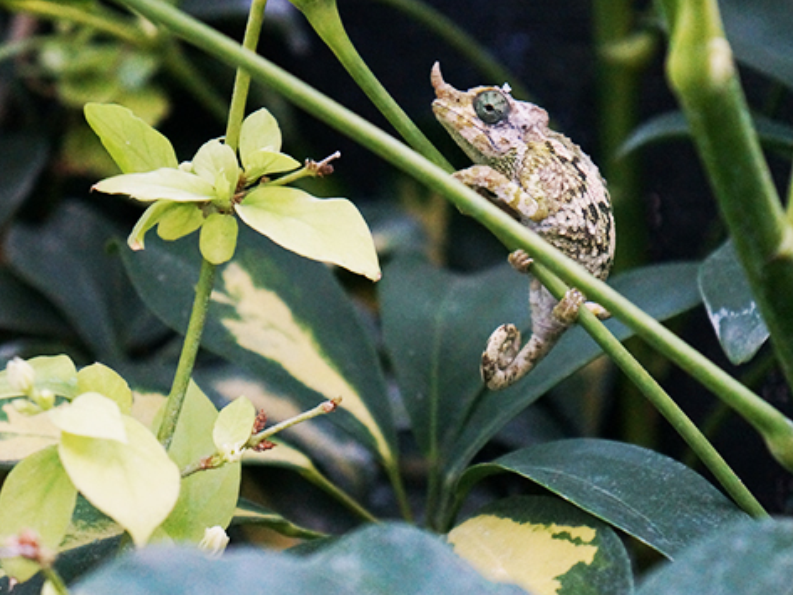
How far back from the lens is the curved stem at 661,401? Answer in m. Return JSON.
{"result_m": 0.277}
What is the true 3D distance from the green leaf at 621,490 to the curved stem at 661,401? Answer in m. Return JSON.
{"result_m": 0.041}
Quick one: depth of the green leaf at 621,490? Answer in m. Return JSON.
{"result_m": 0.310}
